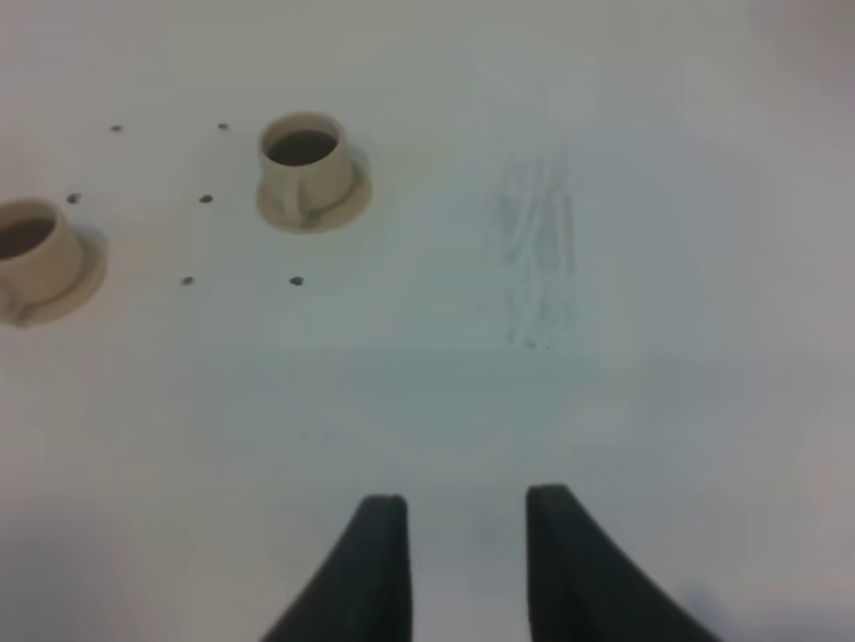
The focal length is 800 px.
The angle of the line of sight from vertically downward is 39°.
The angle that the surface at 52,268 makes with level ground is 88°.
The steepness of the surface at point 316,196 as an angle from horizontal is 89°.
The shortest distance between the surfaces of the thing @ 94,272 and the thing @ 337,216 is 9.4 cm.
